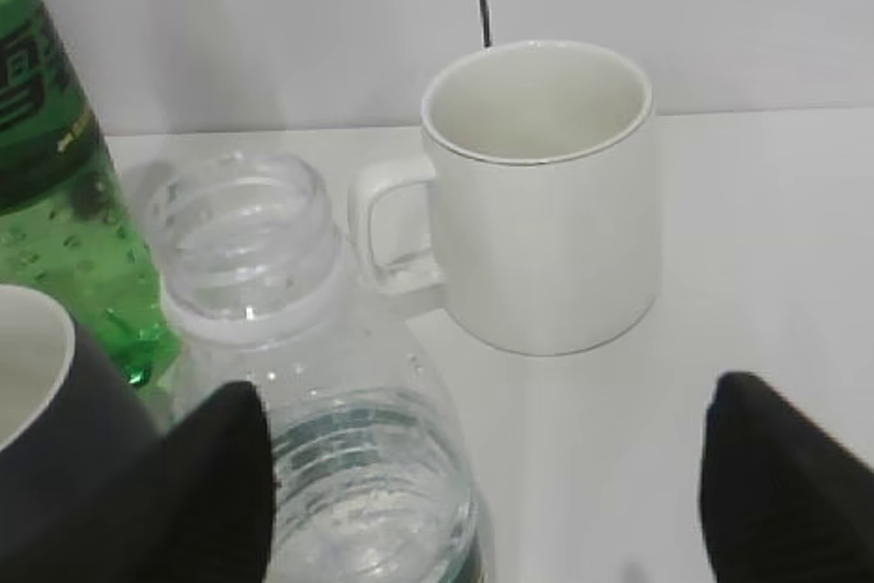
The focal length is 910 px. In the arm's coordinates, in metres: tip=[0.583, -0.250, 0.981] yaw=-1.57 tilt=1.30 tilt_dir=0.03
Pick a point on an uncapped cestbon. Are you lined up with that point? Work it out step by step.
Uncapped cestbon: pixel (355, 539)
Where the gripper would land if it went straight down: below the image
Error right in the image ≈ -0.031 m
Error up in the image ≈ 0.022 m
Image right, in the arm's axes = (cos(yaw), sin(yaw)) = (cos(-1.57), sin(-1.57)) = (0.001, -1.000)
Image up, in the arm's axes = (-sin(yaw), cos(yaw)) = (1.000, 0.001)
Move = error right × image right + error up × image up = -0.031 × (0.001, -1.000) + 0.022 × (1.000, 0.001) = (0.022, 0.031) m
New position = tip + move = (0.583, -0.250) + (0.022, 0.031) = (0.605, -0.219) m
Length of the move = √(0.022² + 0.031²) = 0.038 m
Lined up (within 0.02 m)? 0.038 ≥ 0.02, so no
